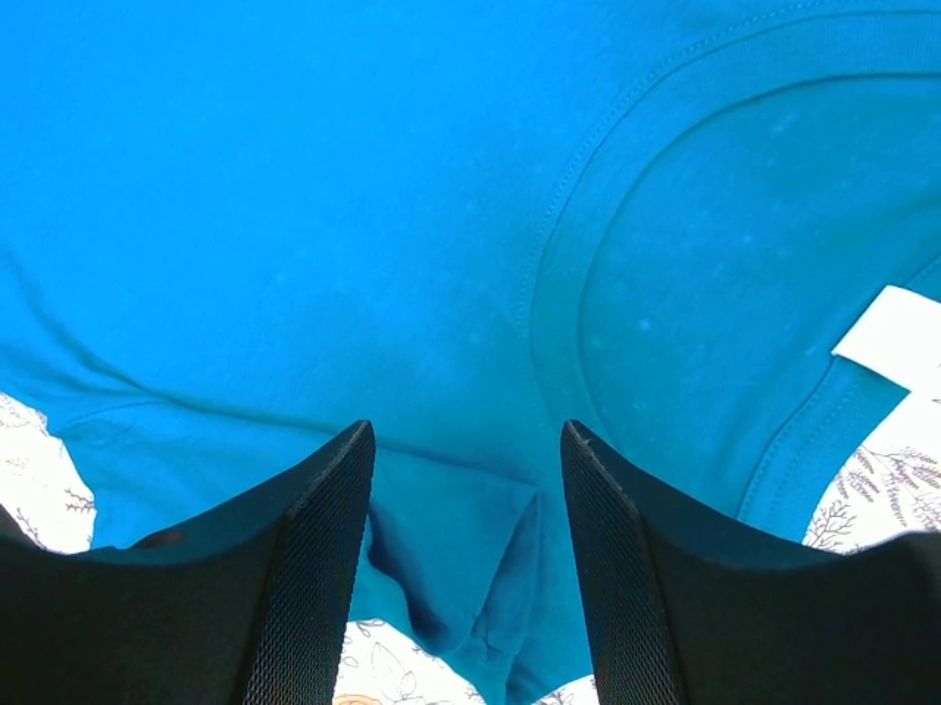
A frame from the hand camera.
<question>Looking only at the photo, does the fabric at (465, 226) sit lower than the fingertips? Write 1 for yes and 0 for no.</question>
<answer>0</answer>
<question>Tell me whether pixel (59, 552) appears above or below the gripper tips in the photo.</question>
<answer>below</answer>
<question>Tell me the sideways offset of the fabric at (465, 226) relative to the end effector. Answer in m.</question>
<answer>left 0.001</answer>
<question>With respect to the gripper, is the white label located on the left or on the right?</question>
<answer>right</answer>
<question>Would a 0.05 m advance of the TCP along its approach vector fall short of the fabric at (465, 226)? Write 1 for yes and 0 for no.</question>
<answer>1</answer>
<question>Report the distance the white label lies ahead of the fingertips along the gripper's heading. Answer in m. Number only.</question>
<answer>0.029</answer>
